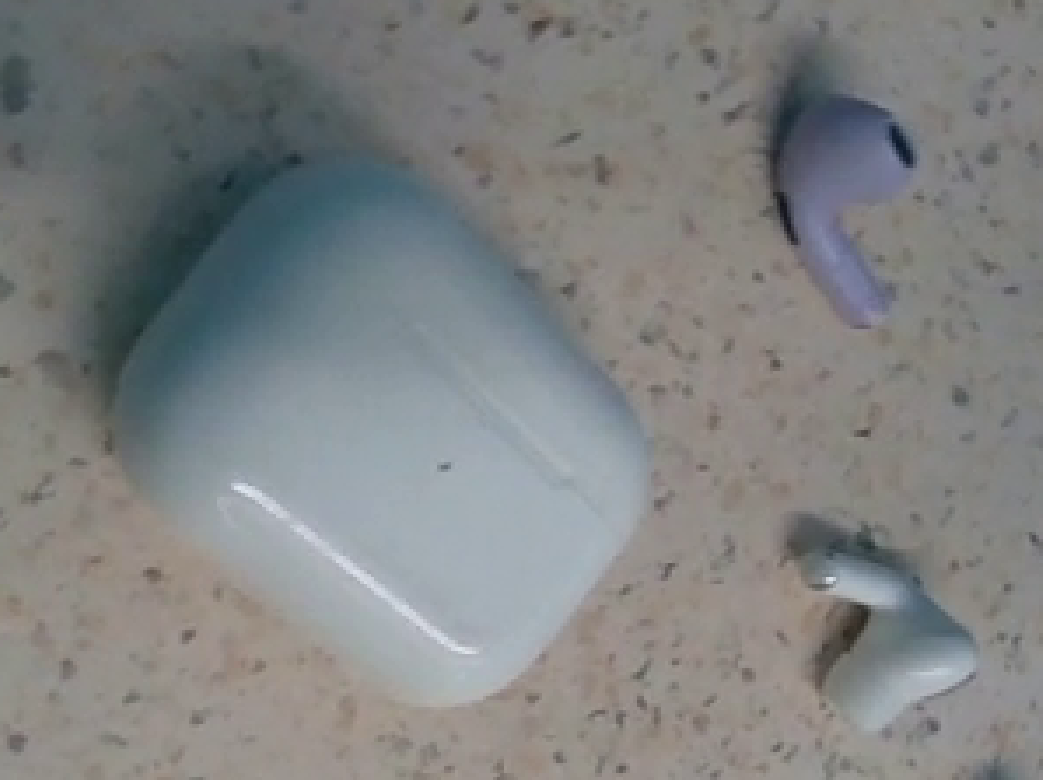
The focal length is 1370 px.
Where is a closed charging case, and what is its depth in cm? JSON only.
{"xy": [383, 431], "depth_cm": 14.0}
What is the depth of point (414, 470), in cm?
14.2
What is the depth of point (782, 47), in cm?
17.5
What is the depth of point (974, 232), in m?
0.199
